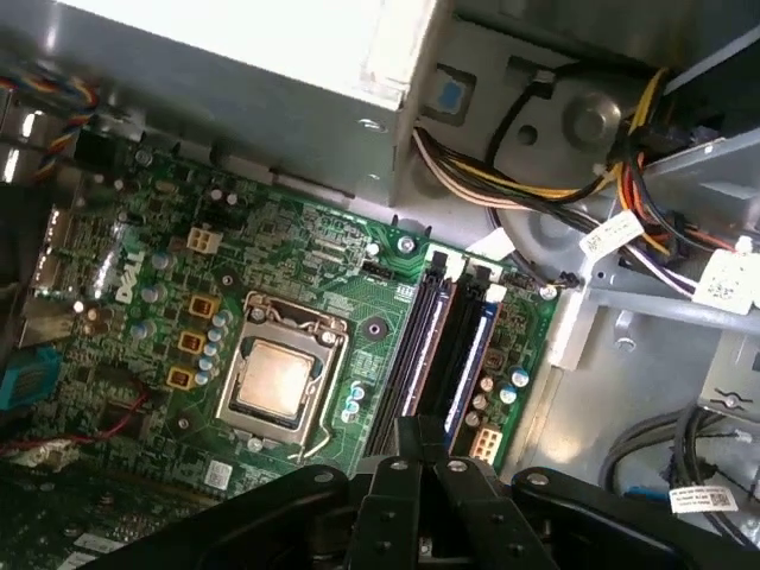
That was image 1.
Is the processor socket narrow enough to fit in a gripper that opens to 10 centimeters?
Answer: yes
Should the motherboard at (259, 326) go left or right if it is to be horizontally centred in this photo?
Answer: right
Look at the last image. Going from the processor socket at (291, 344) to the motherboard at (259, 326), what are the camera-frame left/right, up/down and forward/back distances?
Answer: left by 1.5 centimeters, up by 0.9 centimeters, back by 0.1 centimeters
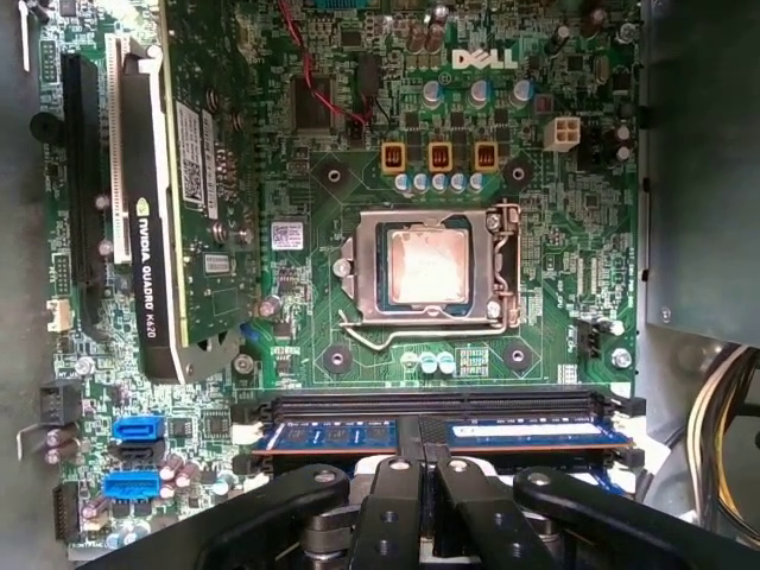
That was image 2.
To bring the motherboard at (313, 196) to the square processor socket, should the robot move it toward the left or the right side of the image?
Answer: right
